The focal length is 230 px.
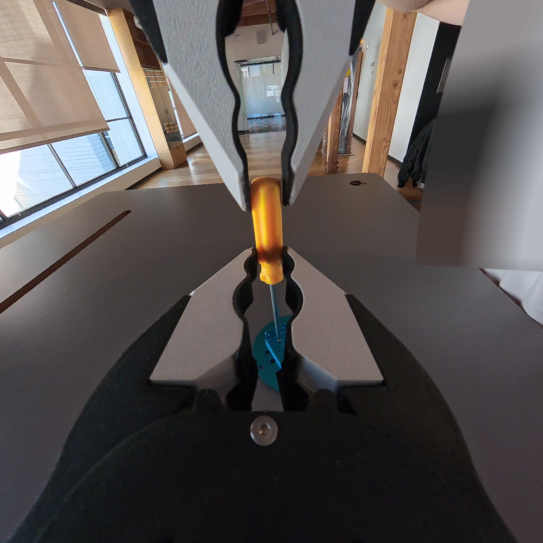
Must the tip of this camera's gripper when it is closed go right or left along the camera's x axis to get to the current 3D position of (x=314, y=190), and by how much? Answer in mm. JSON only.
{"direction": "right", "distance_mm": 98}

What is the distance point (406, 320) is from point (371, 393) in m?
0.191

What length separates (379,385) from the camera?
0.063m

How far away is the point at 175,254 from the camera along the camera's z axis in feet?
1.167

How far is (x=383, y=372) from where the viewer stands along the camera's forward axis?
0.216ft

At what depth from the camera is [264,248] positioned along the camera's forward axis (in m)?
0.133

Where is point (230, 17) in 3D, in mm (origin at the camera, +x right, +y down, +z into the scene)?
(-17, -104, 94)

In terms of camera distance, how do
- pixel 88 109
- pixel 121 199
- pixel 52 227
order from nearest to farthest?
pixel 52 227, pixel 121 199, pixel 88 109

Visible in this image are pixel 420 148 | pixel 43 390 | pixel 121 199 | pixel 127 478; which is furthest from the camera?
pixel 420 148

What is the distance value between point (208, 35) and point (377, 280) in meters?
0.258

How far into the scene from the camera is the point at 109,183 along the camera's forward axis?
159.74 inches

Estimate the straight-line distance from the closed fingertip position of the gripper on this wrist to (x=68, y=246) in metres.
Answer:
0.452

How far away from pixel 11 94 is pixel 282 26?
468.6 cm

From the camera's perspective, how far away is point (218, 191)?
574 mm

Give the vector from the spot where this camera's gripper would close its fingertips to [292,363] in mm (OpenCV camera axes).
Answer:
(7, 43, -81)

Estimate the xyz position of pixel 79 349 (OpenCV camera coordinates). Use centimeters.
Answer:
(-19.4, 7.9, 23.0)

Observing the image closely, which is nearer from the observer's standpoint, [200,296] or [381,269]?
[200,296]

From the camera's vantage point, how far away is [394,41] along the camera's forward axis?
1729 millimetres

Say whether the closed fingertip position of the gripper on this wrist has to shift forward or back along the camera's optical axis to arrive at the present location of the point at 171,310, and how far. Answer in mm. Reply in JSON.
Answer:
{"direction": "back", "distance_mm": 65}

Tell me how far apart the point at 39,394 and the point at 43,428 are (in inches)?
1.40

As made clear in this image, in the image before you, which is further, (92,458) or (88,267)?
(88,267)

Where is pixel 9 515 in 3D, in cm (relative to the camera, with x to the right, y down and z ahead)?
(-15.8, 14.7, 13.8)

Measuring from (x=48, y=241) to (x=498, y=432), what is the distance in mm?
660

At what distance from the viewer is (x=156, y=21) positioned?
0.074 metres

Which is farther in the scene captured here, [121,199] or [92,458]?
[121,199]

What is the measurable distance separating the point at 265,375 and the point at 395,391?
142mm

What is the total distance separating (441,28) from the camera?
317.8cm
